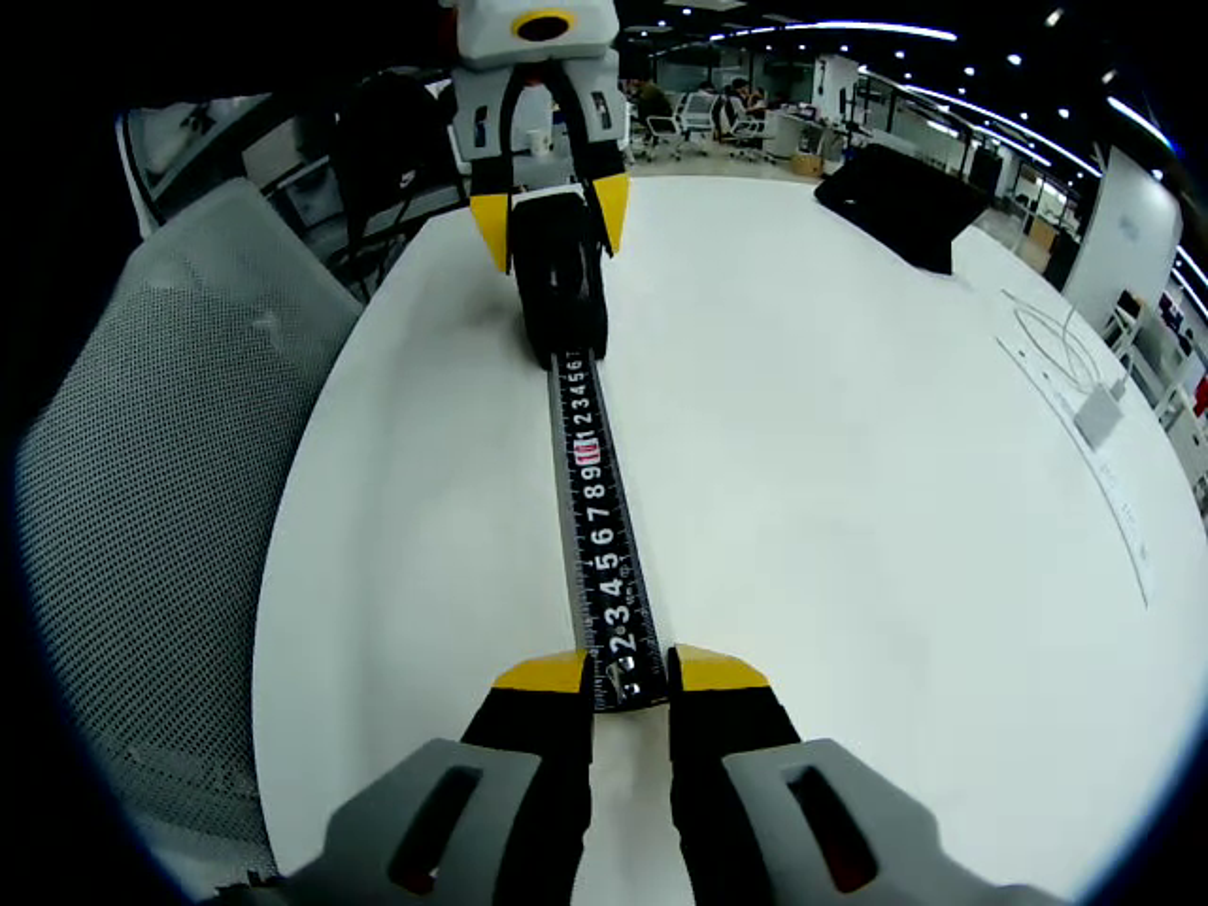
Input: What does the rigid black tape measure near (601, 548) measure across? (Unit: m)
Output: Probably around 0.025m.
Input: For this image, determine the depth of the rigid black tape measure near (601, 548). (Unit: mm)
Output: Its depth is about 141mm.
